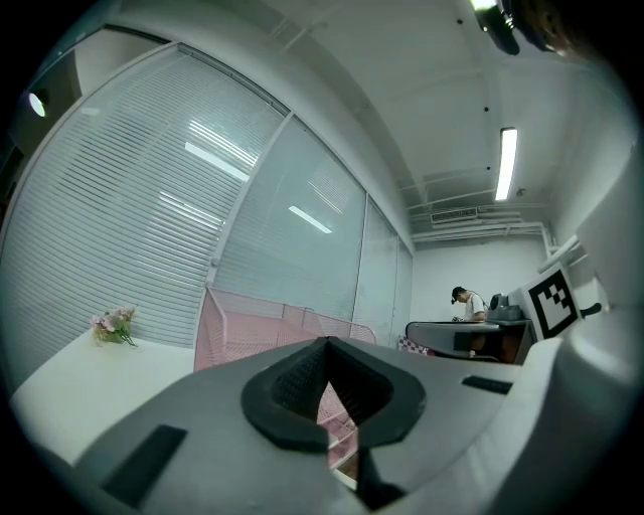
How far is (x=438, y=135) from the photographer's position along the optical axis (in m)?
1.389

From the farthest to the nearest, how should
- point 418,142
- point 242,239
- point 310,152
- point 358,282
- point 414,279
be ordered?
point 414,279 → point 418,142 → point 358,282 → point 310,152 → point 242,239

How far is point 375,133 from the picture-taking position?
5.522ft

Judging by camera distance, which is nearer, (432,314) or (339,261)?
(339,261)

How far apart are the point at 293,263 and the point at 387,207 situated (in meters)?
1.707

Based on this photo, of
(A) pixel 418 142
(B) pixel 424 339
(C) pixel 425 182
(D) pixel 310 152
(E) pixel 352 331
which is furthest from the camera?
(C) pixel 425 182

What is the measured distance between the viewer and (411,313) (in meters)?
2.529

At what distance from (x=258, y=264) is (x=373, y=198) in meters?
1.503

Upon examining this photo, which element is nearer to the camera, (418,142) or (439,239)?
(418,142)

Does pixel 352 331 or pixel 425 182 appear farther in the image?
pixel 425 182

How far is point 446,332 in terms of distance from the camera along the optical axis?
120 mm

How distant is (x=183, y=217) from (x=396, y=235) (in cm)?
241.8

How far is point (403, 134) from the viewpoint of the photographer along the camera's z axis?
1572mm

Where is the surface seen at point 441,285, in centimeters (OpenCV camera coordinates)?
(217.5, 48.5, 237.5)

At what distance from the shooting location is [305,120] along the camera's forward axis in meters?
0.952

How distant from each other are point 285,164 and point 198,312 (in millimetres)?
915

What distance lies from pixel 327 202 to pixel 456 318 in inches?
108.79

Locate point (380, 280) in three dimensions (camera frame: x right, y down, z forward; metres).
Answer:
(0.655, 0.242, 1.660)

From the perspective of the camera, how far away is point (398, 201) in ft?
7.832

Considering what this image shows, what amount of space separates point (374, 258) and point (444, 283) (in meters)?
1.893

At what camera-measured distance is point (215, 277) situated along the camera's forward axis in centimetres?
55.7

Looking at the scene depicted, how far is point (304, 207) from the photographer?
0.934 metres

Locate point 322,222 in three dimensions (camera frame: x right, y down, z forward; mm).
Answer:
(-6, -254, 1044)
